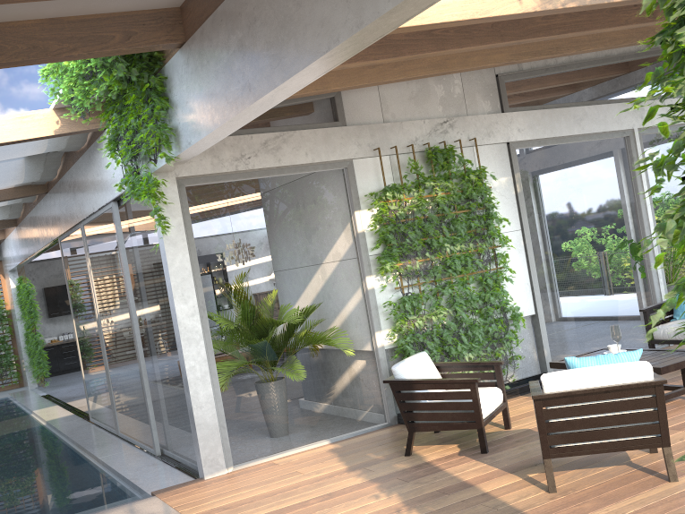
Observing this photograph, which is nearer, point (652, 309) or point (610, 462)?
point (610, 462)

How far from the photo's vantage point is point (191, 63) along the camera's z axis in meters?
5.60

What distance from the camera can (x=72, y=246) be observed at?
10.6 metres

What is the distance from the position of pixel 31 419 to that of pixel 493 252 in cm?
876

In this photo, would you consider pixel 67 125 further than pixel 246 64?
Yes

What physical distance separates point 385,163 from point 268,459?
3124mm

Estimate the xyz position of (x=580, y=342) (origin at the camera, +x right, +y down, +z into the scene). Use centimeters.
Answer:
(270, 97, 912)

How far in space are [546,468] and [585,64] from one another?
19.1 feet

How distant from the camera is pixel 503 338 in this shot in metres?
8.34

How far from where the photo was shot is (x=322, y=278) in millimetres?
7620

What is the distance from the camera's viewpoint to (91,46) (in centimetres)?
536

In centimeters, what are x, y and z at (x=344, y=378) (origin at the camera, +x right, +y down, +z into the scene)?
(2, 117, 764)

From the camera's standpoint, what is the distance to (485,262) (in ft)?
27.8

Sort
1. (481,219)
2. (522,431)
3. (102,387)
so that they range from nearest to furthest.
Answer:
(522,431), (481,219), (102,387)

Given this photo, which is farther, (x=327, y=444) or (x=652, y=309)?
(x=652, y=309)

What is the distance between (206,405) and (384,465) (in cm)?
166

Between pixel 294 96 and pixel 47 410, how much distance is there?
8.95 metres

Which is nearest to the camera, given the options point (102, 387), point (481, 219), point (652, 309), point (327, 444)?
point (327, 444)

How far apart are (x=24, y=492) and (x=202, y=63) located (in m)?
4.96

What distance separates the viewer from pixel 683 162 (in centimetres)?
239

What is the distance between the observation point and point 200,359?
6.91m

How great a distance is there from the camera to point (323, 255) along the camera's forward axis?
7646 mm

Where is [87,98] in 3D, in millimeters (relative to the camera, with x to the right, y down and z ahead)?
(-2156, -1343, 6652)
